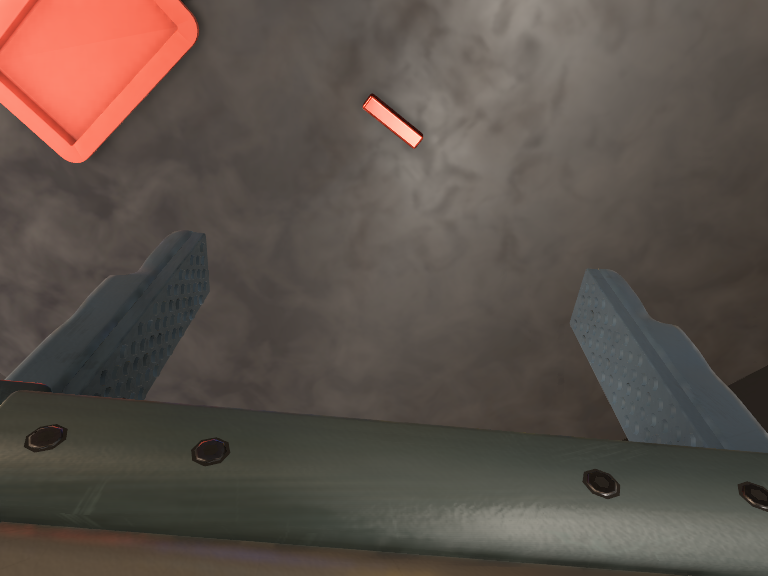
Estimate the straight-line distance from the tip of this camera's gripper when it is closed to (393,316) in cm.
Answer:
33.2

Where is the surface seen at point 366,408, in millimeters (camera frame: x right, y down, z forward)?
(-18, 121, 548)

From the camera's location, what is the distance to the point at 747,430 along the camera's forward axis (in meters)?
0.10

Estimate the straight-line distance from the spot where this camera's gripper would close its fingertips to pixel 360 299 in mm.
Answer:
324

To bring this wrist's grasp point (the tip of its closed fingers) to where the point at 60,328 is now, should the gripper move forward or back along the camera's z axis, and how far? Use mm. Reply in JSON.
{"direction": "back", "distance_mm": 53}

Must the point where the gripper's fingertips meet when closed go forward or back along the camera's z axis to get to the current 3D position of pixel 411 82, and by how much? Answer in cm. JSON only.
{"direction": "forward", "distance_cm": 23.4}

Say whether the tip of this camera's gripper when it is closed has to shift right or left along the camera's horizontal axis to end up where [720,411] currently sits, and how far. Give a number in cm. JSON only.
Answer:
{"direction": "right", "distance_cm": 6.2}

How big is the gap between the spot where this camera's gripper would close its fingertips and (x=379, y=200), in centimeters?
28.7

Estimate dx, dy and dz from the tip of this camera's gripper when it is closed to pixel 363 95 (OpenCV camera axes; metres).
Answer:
(-0.018, -0.140, 0.239)

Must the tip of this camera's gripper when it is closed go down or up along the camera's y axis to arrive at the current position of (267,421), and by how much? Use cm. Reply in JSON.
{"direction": "down", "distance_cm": 2.1}

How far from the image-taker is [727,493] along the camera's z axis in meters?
0.07

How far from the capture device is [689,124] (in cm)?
40.8

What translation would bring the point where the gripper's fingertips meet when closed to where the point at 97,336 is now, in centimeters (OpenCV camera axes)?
(-6.0, 1.2, -5.6)

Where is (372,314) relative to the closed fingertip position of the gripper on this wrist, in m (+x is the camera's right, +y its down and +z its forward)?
(-0.014, 0.027, 0.331)

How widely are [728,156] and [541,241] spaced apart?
151mm

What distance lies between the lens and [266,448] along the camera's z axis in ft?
0.23

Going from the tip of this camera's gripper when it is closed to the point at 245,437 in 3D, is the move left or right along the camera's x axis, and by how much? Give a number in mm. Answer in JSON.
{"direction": "left", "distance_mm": 21}

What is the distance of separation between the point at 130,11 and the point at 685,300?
1.627ft

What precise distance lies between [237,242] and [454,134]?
0.20 metres

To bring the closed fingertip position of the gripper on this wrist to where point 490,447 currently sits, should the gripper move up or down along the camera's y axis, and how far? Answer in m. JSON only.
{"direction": "down", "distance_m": 0.024}
